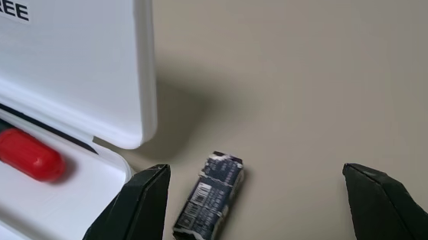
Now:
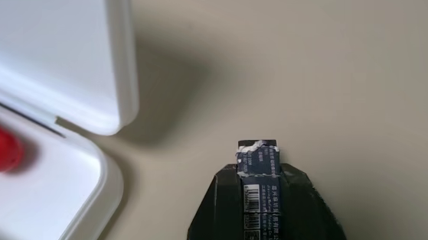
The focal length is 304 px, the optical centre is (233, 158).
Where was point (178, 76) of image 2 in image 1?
[190, 106]
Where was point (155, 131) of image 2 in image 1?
[170, 149]
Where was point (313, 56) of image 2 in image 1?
[302, 86]
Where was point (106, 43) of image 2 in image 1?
[134, 77]
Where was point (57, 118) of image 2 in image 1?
[94, 137]
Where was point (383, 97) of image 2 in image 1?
[361, 117]
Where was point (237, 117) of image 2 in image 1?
[238, 136]
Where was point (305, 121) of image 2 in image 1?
[295, 139]
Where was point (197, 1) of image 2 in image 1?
[206, 47]
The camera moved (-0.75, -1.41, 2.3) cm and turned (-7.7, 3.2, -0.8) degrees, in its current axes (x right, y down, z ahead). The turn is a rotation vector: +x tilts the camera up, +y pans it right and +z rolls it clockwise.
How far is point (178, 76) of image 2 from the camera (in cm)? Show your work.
Same point in image 1: (190, 106)
Lens distortion: small
Without the rotation = (190, 106) rotated by (7.7, -3.2, 0.8) degrees = (172, 61)
Parallax in y = 61 - 76 = -15 px
Pixels from centre = 61 - 158 = -97 px
Depth = (focal length * move down - pixels from centre * move ahead) / parallax = (304 * (-1.41) - (-97) * 2.3) / (-15) = (-428.64 - (-223.1)) / (-15) = -205.54 / (-15) = 13.7 cm
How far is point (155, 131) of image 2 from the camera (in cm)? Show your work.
Same point in image 1: (170, 149)
Lens distortion: small
Without the rotation = (170, 149) rotated by (7.7, -3.2, 0.8) degrees = (151, 106)
Parallax in y = 106 - 131 = -25 px
Pixels from centre = 106 - 158 = -52 px
Depth = (focal length * move down - pixels from centre * move ahead) / parallax = (304 * (-1.41) - (-52) * 2.3) / (-25) = (-428.64 - (-119.6)) / (-25) = -309.04 / (-25) = 12.4 cm
